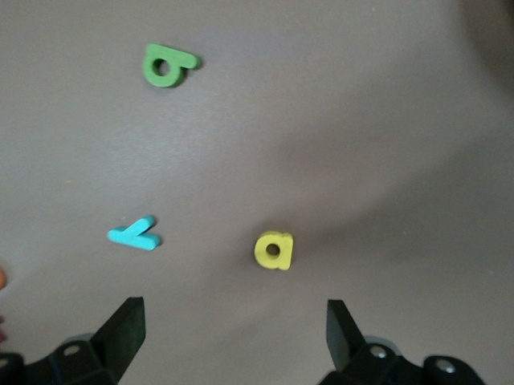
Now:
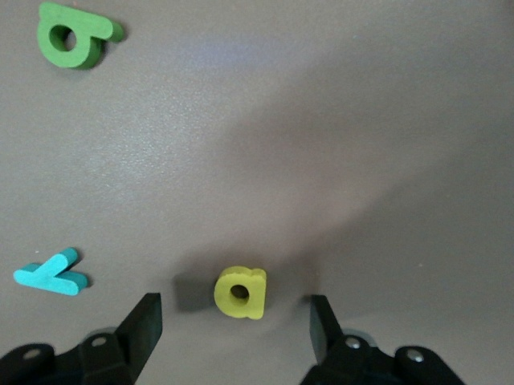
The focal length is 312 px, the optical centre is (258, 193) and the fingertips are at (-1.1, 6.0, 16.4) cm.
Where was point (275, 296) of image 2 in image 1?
[299, 253]
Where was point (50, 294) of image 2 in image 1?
[133, 249]
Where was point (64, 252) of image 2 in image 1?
[145, 218]
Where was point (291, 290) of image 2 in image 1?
[311, 248]
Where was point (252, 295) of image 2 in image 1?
[282, 251]
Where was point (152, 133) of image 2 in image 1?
[216, 133]
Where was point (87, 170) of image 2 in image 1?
[166, 158]
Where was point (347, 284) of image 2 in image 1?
[352, 245]
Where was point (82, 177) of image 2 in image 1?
[162, 163]
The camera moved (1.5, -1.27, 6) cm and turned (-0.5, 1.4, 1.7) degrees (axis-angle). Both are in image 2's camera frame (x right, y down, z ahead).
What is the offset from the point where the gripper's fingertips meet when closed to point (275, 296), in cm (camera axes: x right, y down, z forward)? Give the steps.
Match in image 1: (299, 253)
Lens distortion: small
With the camera's turn undone = (299, 253) rotated by (0.5, -1.4, -1.7) degrees = (293, 249)
Shift in y = 249 − 296 = -47 px
Pixels from centre = 249 − 193 = 56 px
Depth = (focal length × move down − pixels from centre × move ahead) ÷ shift = (312 × (-1.27) − 56 × 6) ÷ (-47) = (-396.24 − 336) ÷ (-47) = -732.24 ÷ (-47) = 15.6 cm
Right of the camera = (x − centre x) × depth ÷ focal length = (275 − 258) × 15.6 ÷ 312 = 0.8 cm
Down from the camera = (y − centre y) × depth ÷ focal length = (296 − 193) × 15.6 ÷ 312 = 5.1 cm
From the fingertips = (right, down, depth) − fingertips = (0.8, 5.1, 15.6) − (-1.1, 6.0, 16.4) = (1.9, -0.9, -0.8) cm
If I closed now, would that point be between the fingertips? yes
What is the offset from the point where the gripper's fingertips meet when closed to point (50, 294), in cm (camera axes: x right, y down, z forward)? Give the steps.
Match in image 1: (133, 249)
Lens distortion: small
With the camera's turn undone = (133, 249) rotated by (0.5, -1.4, -1.7) degrees = (126, 251)
Shift in x = 126 − 50 = 76 px
Pixels from centre = 126 − 258 = -132 px
Depth = (focal length × move right − pixels from centre × move ahead) ÷ shift = (312 × 1.5 − (-132) × 6) ÷ 76 = (468 − (-792)) ÷ 76 = 1260 ÷ 76 = 16.6 cm
Right of the camera ≈ -11.2 cm
Down from the camera ≈ 5.5 cm
From the fingertips = (right, down, depth) − fingertips = (-11.2, 5.5, 16.6) − (-1.1, 6.0, 16.4) = (-10.1, -0.5, 0.2) cm
If I closed now, would that point be between the fingertips? no
